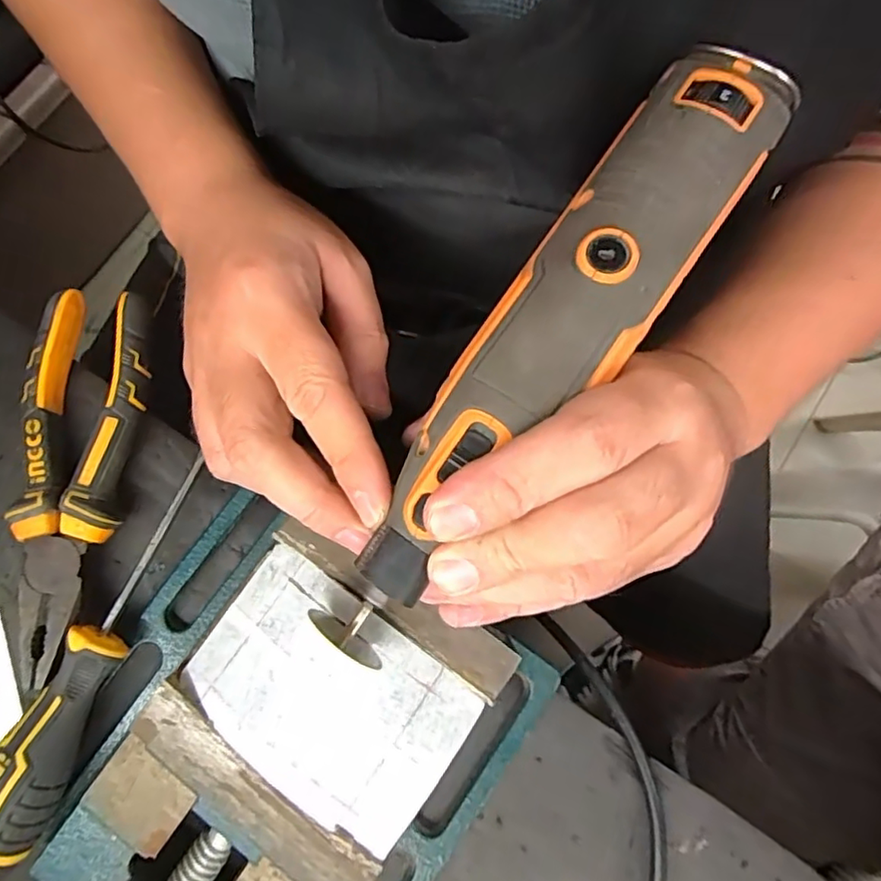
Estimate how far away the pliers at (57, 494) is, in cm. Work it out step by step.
Opposite edges: (84, 302), (24, 694)
True span across the line of sight ~ 18.2 cm
Span in pixels = sqrt((84 - 24)**2 + (694 - 302)**2) = 397 px
Focal length ~ 580 px
Distance = focal length * true span / span in pixels = 580 * 18.2 / 397 = 26.6 cm
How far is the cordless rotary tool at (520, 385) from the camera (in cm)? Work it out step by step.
Opposite edges: (756, 57), (338, 649)
True span across the line of sight ~ 24.1 cm
Span in pixels = sqrt((756 - 338)**2 + (649 - 57)**2) = 725 px
Distance = focal length * true span / span in pixels = 580 * 24.1 / 725 = 19.3 cm
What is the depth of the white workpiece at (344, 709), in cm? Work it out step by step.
Opposite edges: (218, 618), (434, 786)
True span across the line of sight ~ 10.1 cm
Span in pixels = sqrt((434 - 218)**2 + (786 - 618)**2) = 274 px
Distance = focal length * true span / span in pixels = 580 * 10.1 / 274 = 21.4 cm
